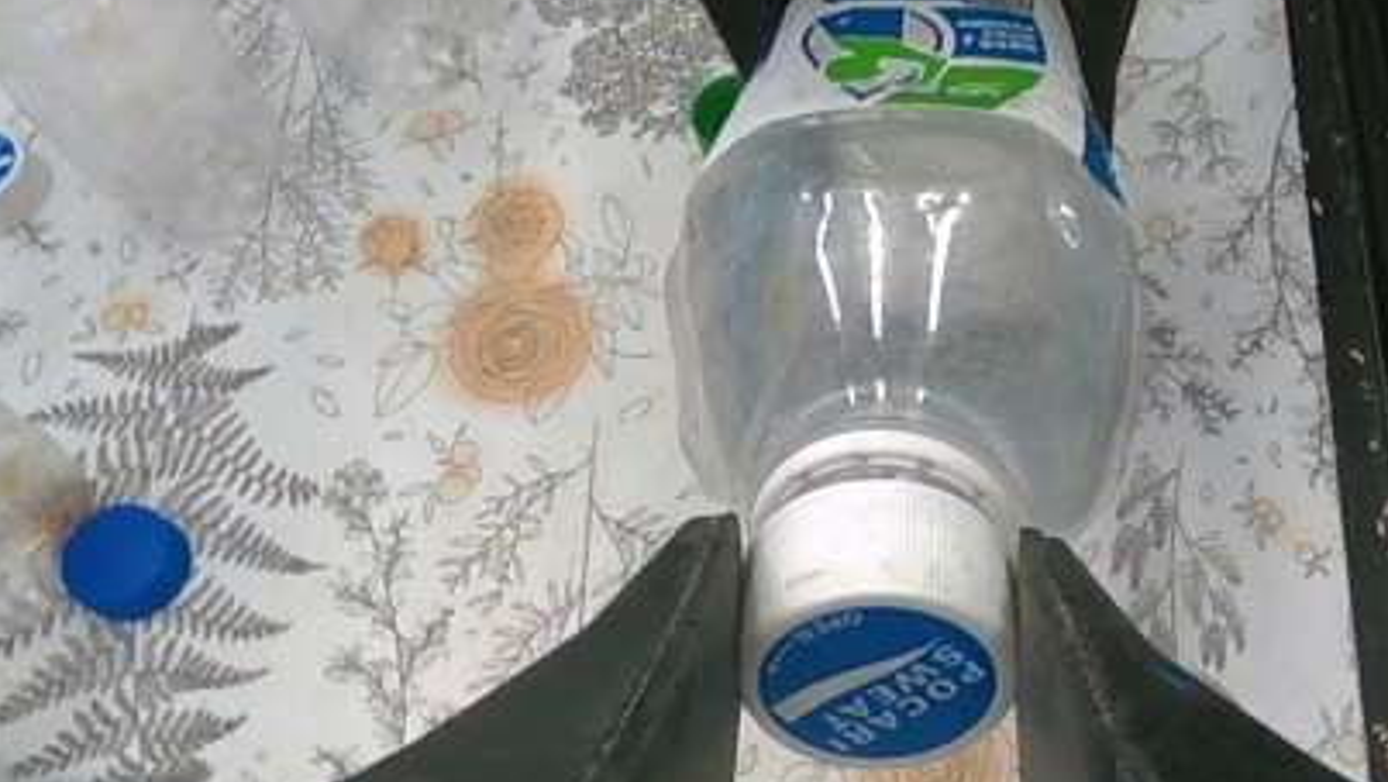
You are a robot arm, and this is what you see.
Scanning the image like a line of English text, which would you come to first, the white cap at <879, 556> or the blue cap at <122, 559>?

the blue cap

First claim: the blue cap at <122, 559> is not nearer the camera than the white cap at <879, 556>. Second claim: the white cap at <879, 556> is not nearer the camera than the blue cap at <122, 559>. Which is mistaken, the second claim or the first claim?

the second claim

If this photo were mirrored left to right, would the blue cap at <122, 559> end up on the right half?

yes

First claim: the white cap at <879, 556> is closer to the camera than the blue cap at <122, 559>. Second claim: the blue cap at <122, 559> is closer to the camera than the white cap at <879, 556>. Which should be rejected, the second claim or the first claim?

the second claim

